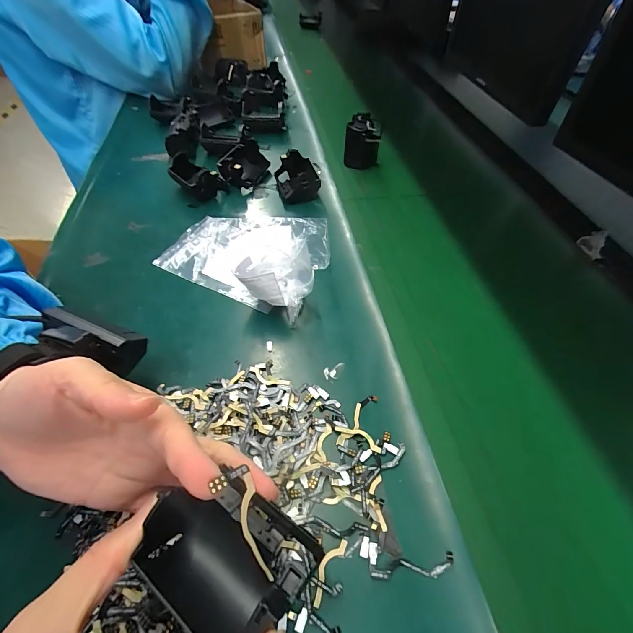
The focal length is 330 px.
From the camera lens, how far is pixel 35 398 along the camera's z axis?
169 mm

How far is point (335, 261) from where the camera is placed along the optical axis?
1.226 feet

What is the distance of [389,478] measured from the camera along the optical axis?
0.238m

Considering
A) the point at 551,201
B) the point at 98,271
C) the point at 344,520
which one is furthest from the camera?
the point at 551,201

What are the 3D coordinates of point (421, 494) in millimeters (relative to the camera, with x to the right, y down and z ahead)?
(74, 125, 232)

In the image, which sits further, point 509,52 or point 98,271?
point 509,52

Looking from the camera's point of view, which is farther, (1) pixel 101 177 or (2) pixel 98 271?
(1) pixel 101 177

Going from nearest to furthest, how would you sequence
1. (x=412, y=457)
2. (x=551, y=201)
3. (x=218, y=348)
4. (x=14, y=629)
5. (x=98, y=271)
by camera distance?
(x=14, y=629), (x=412, y=457), (x=218, y=348), (x=98, y=271), (x=551, y=201)

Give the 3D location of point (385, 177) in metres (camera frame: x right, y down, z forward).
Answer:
(0.111, -0.225, 0.532)

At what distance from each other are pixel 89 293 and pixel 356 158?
0.423 m

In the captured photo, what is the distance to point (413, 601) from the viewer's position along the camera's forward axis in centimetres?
19.6

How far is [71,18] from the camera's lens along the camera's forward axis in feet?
1.884

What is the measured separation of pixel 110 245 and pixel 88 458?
29.7 centimetres

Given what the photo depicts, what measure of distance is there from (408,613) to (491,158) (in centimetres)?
65.1

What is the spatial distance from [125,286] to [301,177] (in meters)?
0.254

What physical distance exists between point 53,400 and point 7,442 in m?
0.044

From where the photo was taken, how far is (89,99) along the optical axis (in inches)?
27.97

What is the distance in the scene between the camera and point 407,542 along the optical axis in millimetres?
215

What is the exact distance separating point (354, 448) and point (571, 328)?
1.169 ft

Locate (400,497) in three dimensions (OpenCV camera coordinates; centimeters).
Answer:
(5.9, 12.7, 23.0)

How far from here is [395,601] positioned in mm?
196

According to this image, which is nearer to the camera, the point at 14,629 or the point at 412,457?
the point at 14,629

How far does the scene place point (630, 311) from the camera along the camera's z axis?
380 mm
